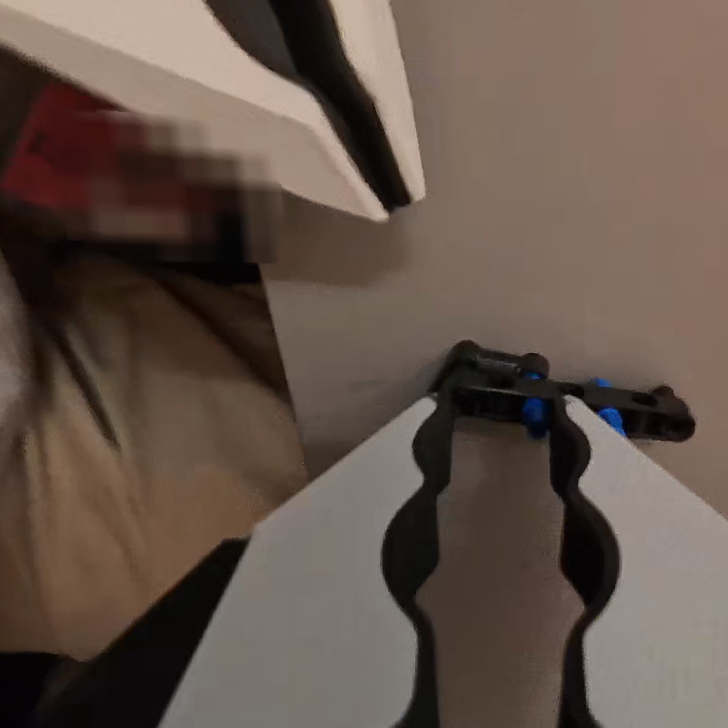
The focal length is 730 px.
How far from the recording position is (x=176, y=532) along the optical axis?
350mm

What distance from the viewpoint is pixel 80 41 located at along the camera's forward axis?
0.343 ft

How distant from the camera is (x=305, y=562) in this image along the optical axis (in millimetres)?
91

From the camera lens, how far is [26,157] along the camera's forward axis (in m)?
0.31

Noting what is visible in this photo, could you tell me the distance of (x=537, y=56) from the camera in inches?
5.64

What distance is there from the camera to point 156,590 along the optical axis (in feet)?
1.18
